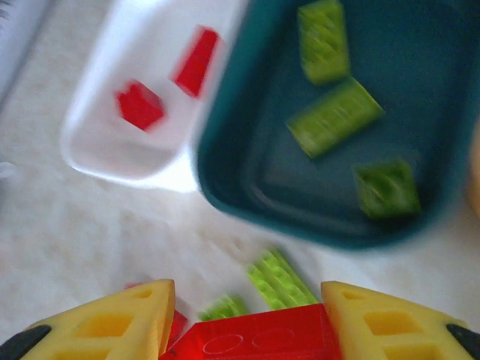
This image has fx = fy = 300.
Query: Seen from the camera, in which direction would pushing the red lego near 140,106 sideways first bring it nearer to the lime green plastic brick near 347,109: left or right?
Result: Right
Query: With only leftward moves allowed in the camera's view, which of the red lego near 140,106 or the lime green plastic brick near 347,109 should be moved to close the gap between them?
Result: The lime green plastic brick
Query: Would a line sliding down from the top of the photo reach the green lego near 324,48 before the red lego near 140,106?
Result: Yes
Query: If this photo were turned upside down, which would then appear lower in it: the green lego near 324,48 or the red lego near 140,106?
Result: The green lego
